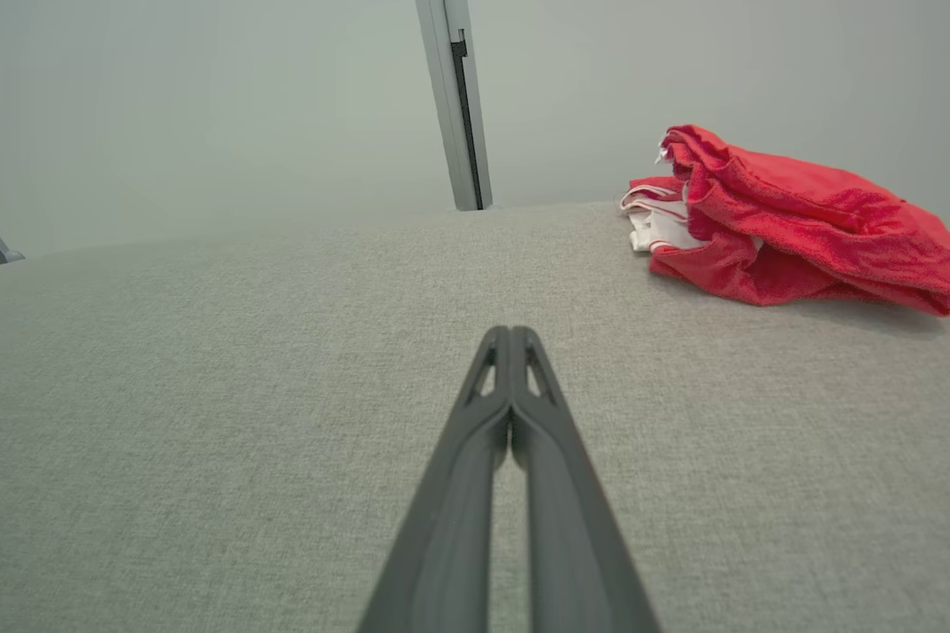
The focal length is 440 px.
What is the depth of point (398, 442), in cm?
20.3
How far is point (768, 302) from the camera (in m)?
0.257
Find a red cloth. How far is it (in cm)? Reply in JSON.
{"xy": [858, 247], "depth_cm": 22.1}
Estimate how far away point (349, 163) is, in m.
0.706
